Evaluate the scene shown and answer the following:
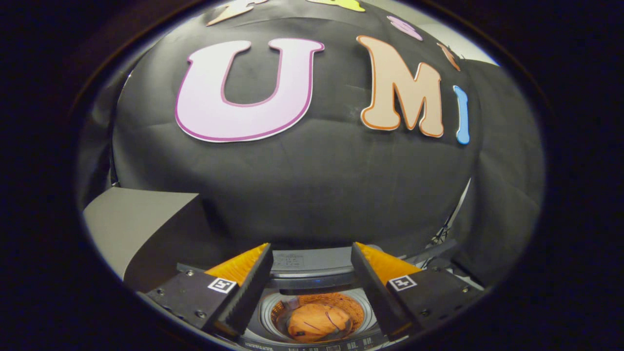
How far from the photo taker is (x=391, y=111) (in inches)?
11.42

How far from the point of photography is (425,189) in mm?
399

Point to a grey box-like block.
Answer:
(141, 229)

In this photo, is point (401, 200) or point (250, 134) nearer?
point (250, 134)

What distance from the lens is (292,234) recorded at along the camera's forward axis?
36.8 centimetres

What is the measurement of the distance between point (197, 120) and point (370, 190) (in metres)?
0.41

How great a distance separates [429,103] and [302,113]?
13.71 inches

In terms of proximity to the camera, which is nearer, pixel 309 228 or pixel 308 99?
pixel 308 99

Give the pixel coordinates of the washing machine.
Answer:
(312,285)

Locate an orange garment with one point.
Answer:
(318, 322)

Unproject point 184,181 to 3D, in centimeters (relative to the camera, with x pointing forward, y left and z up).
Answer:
(26.1, 28.8, 0.2)

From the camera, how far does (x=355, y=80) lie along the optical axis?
25.8cm

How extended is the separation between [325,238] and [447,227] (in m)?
0.60

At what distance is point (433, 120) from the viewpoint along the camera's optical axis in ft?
1.06

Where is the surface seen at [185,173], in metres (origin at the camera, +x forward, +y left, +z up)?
(0.257, 0.277, 0.020)

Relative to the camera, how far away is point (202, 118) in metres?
0.22

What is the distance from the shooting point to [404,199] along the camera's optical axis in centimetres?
39.1

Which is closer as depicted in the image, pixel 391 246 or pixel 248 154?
pixel 248 154

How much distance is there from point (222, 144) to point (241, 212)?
168 mm

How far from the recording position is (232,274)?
84mm
